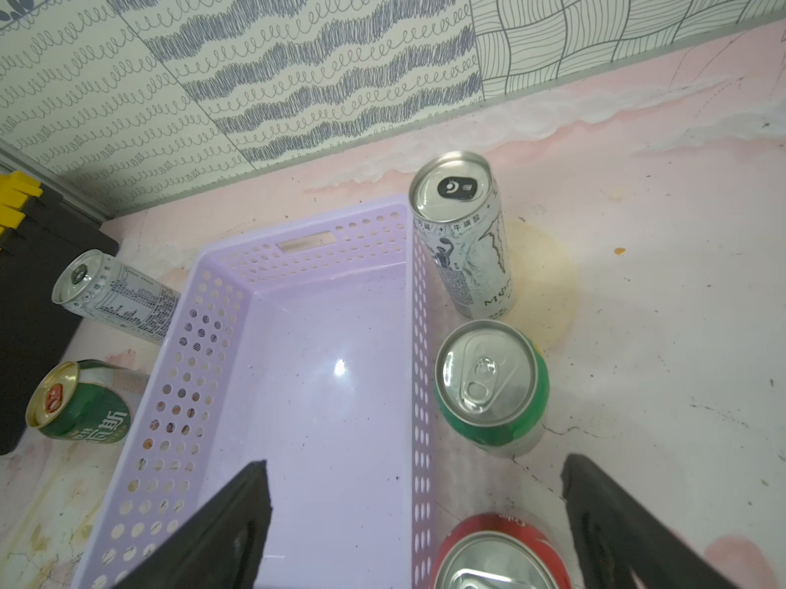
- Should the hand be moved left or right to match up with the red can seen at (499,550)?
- Hmm, right.
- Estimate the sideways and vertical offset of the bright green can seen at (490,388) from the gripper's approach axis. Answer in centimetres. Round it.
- To line the gripper up with the bright green can seen at (490,388) in its own frame, it should move 4 cm right and 3 cm down.
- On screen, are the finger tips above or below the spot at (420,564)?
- The finger tips appear above the spot at (420,564) in the 2D image.
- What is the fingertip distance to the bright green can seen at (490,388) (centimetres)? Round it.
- I estimate 9 cm.
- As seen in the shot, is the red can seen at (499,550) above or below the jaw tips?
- In the shot, the red can seen at (499,550) is below the jaw tips.
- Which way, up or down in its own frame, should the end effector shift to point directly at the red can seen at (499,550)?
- To aim directly at the red can seen at (499,550), the end effector must shift, in its own frame, down.
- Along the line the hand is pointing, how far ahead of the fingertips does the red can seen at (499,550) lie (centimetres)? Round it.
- The red can seen at (499,550) is 2 cm ahead.
